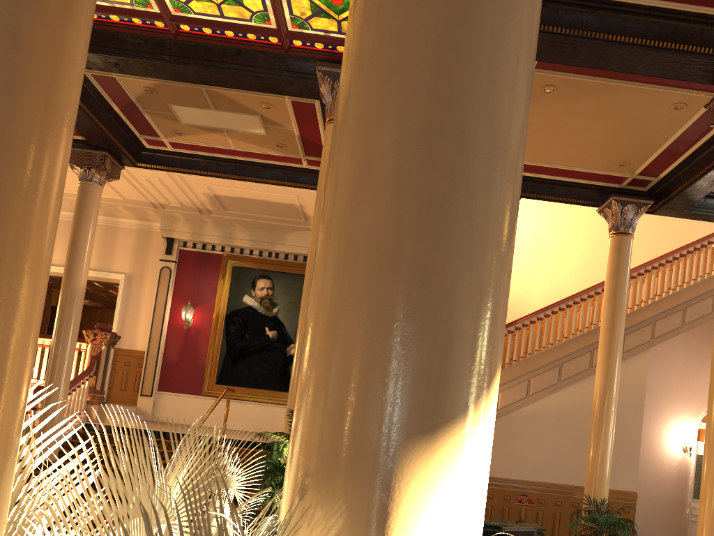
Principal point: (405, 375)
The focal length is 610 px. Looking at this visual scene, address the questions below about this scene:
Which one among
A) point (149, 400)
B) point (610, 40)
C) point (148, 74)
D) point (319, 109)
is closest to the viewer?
point (610, 40)

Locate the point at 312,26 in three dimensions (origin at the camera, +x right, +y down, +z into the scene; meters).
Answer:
(-1.04, -3.71, 6.44)

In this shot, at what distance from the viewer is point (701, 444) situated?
1529 centimetres

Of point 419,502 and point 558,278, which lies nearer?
point 419,502

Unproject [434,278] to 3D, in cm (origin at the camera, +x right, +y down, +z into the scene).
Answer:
(4, -15, 91)

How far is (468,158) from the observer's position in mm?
937

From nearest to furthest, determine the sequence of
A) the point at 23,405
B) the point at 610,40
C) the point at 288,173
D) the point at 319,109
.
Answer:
the point at 23,405
the point at 610,40
the point at 319,109
the point at 288,173

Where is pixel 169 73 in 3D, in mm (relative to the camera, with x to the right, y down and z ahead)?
(-2833, -3568, 7157)

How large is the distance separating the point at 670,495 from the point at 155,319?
13.3 metres

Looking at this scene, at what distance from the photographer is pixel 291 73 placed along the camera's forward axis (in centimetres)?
698

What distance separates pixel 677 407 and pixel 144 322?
43.8ft

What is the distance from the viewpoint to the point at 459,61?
0.94 meters

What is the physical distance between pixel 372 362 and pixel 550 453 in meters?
10.7

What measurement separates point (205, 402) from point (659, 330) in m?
10.1

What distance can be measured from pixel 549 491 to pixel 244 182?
816cm

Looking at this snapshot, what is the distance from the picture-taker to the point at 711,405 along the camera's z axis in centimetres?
598

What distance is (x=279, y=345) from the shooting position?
14.6 metres

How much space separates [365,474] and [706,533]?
19.4 ft

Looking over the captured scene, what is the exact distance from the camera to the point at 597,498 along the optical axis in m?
8.96

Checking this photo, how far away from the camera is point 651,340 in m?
11.4

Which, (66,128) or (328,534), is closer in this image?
(328,534)

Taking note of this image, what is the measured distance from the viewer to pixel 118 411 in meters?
13.2

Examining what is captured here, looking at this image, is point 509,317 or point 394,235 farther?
point 509,317
